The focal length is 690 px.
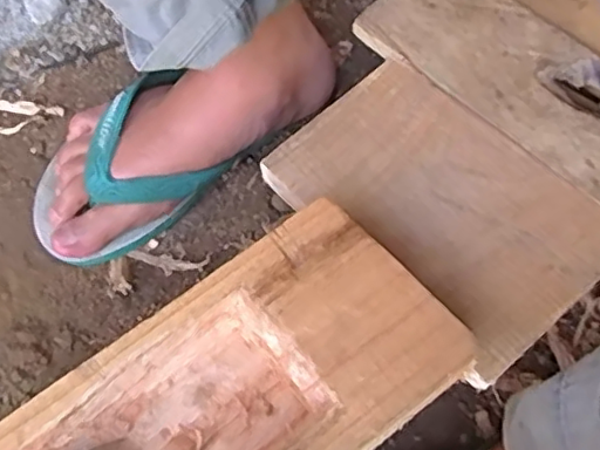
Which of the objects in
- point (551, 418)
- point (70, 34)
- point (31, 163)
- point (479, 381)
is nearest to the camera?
point (551, 418)

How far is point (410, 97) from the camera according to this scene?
0.465 m

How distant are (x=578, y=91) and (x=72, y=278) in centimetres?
37.0

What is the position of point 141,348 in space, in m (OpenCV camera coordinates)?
(-0.084, 0.065, 0.357)

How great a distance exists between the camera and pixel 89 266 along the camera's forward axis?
0.475 m

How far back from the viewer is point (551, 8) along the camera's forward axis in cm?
51.2

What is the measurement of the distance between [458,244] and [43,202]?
284mm

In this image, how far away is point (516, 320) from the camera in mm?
399

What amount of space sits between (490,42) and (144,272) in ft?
0.948

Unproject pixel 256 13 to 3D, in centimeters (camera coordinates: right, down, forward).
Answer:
(-2.6, -12.2, 39.8)

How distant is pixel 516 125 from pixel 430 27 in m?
0.094

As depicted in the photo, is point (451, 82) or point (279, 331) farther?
point (451, 82)

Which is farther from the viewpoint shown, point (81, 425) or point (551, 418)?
point (81, 425)

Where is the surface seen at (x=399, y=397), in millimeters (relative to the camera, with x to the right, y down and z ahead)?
(48, 85, 344)

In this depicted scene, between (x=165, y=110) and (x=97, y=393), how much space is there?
8.05 inches

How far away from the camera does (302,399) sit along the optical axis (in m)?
0.369

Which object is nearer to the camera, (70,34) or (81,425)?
(81,425)

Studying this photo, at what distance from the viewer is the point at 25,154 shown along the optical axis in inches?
20.04

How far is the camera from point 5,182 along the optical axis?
495 millimetres

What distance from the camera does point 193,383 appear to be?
38.4 centimetres

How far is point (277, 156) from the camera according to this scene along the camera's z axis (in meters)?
0.447

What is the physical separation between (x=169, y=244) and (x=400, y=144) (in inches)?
6.97

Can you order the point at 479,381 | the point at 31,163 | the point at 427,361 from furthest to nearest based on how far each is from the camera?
the point at 31,163
the point at 479,381
the point at 427,361
